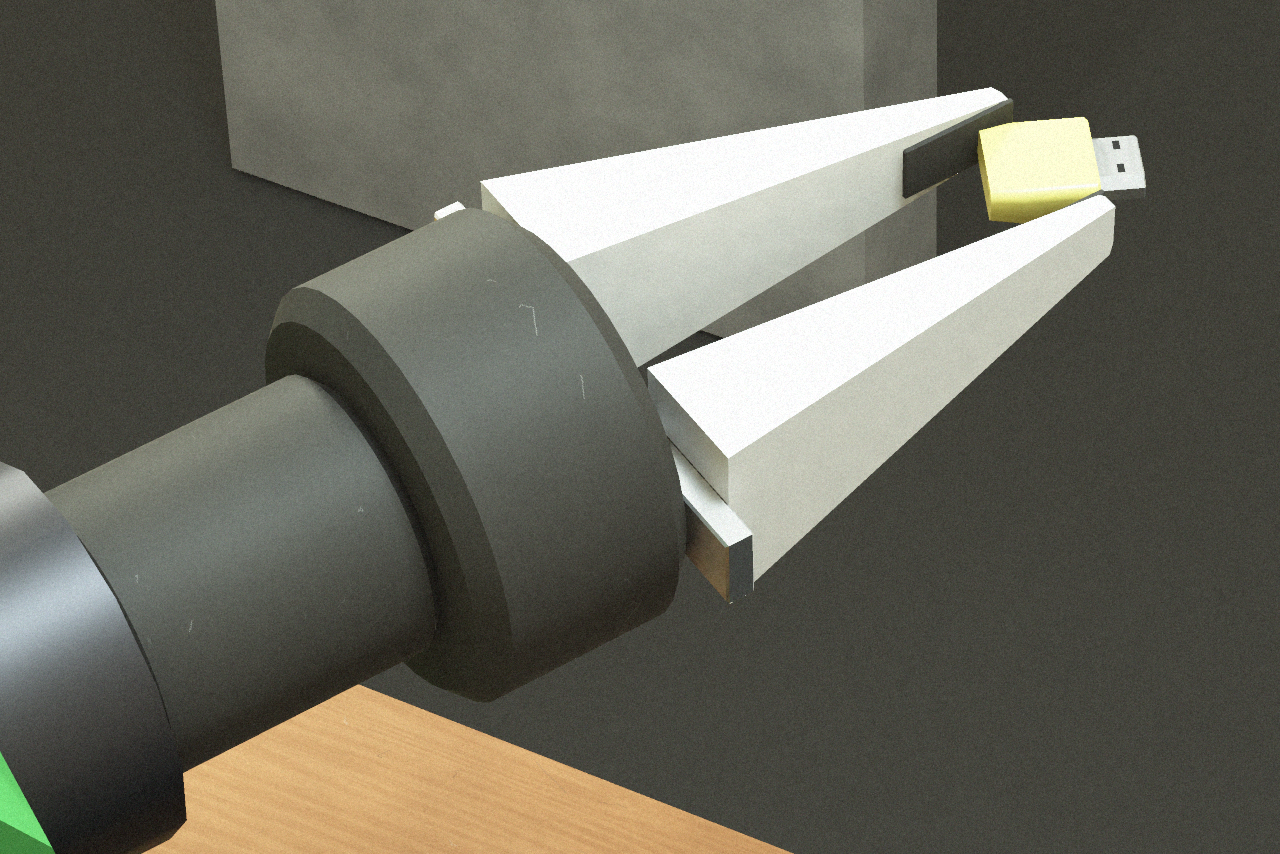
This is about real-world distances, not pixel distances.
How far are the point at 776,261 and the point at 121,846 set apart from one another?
17.8 centimetres

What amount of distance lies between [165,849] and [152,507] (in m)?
0.28

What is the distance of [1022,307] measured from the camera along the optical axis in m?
1.01

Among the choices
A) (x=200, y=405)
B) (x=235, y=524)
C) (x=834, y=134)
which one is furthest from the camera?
(x=200, y=405)

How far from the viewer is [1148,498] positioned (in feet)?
7.50

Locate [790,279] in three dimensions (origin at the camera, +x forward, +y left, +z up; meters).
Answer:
(2.328, -0.064, 0.063)

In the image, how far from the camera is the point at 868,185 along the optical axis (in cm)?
102.6

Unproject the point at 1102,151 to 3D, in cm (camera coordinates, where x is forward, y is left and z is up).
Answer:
(102.9, -8.8, 5.2)

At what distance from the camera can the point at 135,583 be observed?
0.93 metres

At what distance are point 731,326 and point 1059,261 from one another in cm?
135.6

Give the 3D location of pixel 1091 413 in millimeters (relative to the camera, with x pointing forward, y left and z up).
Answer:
(2330, -194, 6)

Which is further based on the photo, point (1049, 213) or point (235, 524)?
point (1049, 213)

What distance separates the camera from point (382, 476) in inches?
37.36

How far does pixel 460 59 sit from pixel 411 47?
0.03 meters

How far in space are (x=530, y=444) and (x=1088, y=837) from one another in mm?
1214

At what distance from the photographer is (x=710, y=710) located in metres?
2.19

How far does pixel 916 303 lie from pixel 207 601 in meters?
0.14

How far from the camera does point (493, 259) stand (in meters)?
0.96

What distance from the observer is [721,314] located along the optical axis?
3.364 feet

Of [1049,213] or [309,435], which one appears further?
[1049,213]

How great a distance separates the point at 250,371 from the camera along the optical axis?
2370 mm

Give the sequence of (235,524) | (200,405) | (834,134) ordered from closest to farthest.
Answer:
(235,524) → (834,134) → (200,405)
